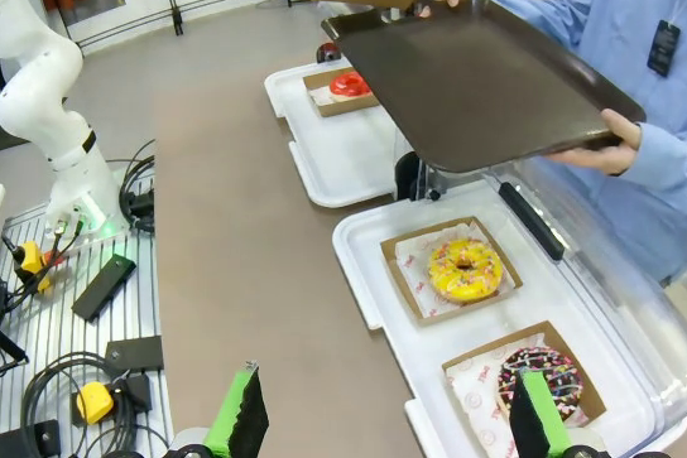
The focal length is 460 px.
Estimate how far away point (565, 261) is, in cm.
58.1
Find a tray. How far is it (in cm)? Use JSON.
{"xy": [480, 90], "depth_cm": 51.1}
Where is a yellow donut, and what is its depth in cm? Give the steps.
Position in the image: (464, 269)
Opposite edges: (430, 271), (501, 271)
Span in the image = 501 - 430 = 71 px
Actual span ≈ 9.0 cm
Depth = focal length * actual span / span in the image = 460 * 9.0 / 71 = 58.3 cm
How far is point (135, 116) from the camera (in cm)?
258.9
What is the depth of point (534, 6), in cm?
64.7
